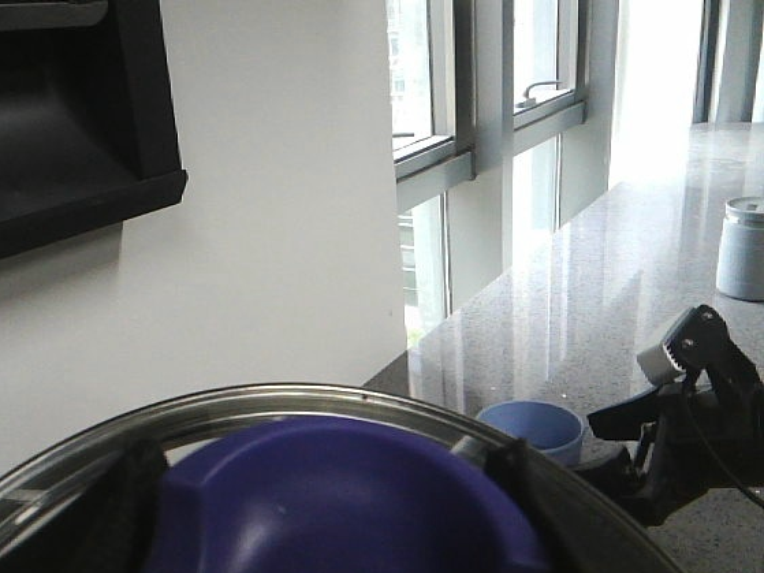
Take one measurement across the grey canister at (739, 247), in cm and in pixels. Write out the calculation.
Actual span: about 15.1 cm
Edges: (739, 197), (739, 300)
Span in pixels = 300 - 197 = 103 px
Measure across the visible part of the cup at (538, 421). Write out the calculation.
Actual span: about 7.8 cm
Edges: (502, 402), (581, 445)
Span in pixels = sqrt((581 - 502)^2 + (445 - 402)^2) = 90 px
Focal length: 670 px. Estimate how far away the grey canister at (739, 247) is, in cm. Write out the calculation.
Depth = focal length * actual span / span in pixels = 670 * 15.1 / 103 = 98.2 cm
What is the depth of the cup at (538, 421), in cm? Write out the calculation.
Depth = focal length * actual span / span in pixels = 670 * 7.8 / 90 = 58.1 cm
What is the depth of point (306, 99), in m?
0.661
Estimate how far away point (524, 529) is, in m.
0.088
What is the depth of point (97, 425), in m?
0.164
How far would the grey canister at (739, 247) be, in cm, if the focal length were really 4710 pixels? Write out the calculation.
Depth = focal length * actual span / span in pixels = 4710 * 15.1 / 103 = 690.5 cm
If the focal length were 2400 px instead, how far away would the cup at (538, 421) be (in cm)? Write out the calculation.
Depth = focal length * actual span / span in pixels = 2400 * 7.8 / 90 = 208.0 cm
